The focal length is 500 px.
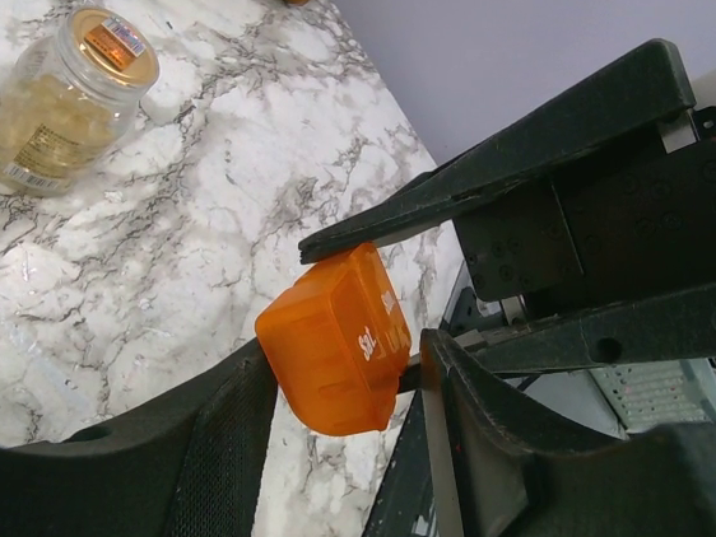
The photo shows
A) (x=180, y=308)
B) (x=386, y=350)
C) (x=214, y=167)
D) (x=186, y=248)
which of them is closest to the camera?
(x=386, y=350)

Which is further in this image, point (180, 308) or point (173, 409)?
point (180, 308)

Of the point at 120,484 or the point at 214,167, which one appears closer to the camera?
the point at 120,484

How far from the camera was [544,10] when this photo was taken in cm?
62.3

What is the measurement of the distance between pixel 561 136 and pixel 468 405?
97mm

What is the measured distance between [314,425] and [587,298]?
0.11 m

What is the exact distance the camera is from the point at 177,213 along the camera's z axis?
329 mm

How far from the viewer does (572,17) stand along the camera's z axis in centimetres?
61.6

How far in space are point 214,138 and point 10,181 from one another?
16.0 cm

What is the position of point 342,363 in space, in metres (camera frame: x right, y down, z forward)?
(-0.004, 0.023, 0.118)

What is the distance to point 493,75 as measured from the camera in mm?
680

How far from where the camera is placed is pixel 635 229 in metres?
0.16

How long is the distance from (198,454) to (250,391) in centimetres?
3.2

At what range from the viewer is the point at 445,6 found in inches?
25.97

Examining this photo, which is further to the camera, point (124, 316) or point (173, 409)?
point (124, 316)

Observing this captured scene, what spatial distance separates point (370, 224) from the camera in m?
0.15

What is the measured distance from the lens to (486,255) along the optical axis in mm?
201

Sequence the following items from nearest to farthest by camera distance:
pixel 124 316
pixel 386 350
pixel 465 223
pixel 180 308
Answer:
pixel 386 350 < pixel 465 223 < pixel 124 316 < pixel 180 308

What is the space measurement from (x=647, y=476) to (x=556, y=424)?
0.04 meters

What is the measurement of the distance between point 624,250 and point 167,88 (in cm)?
33.1

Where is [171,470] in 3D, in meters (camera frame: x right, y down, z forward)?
(-0.025, 0.027, 0.067)

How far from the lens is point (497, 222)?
0.19 m

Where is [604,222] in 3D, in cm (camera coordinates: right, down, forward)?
(8.2, -1.5, 16.3)
